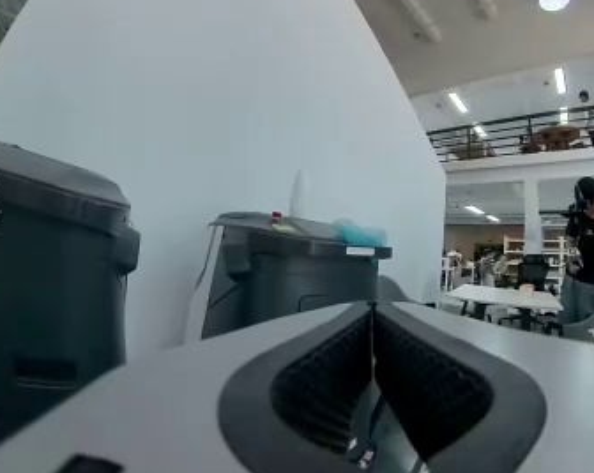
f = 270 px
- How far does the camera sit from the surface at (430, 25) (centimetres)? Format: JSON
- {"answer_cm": 391.5}
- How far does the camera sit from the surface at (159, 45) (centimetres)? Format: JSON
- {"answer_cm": 100.4}
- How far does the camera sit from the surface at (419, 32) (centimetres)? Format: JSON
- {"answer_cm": 419.2}
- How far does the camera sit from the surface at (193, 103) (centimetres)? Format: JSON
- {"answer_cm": 114.2}
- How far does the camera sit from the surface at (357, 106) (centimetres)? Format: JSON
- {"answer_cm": 184.6}
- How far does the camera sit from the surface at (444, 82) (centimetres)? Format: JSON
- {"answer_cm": 435.9}
